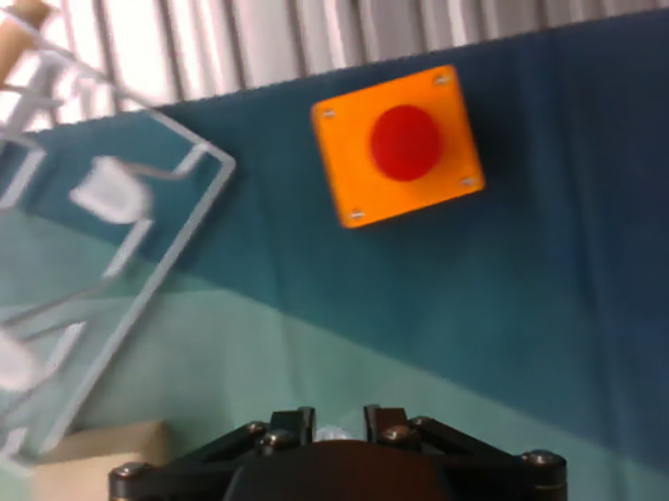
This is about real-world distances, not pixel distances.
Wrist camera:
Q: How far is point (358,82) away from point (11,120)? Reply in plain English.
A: From point (358,82) to point (11,120) it is 213 millimetres.
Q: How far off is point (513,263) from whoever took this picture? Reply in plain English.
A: Measured from the camera, point (513,263) is 407 millimetres away.
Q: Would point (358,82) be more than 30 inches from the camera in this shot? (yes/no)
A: no
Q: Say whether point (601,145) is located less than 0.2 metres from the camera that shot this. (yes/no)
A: no
